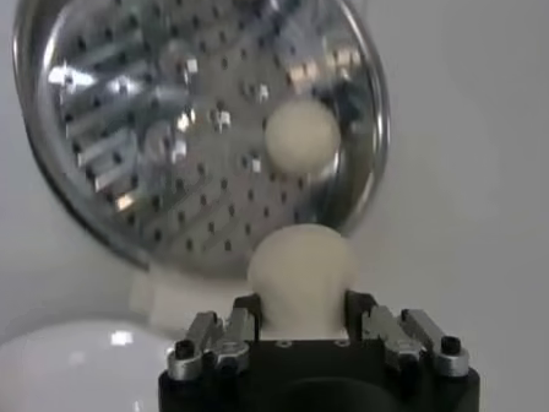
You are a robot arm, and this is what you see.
From the camera's point of view, which is nearer: the cream-white bun at x=300, y=275 or the spot at pixel x=135, y=316?
the cream-white bun at x=300, y=275
Which one is more distant from the lens: the spot at pixel x=363, y=140 or the spot at pixel x=104, y=282?
the spot at pixel x=104, y=282
How far off is the spot at pixel x=242, y=70 from whoever took this picture? Report lengths in millimetres. A rough figure will do.
391 mm
Please compare the spot at pixel x=416, y=60 and the spot at pixel x=64, y=218 and say which is nearer to the camera.
the spot at pixel x=64, y=218
Tell me the distance from the viewpoint to the spot at pixel x=17, y=299. Report lengths in millimetres. A rough figure will do.
412 mm
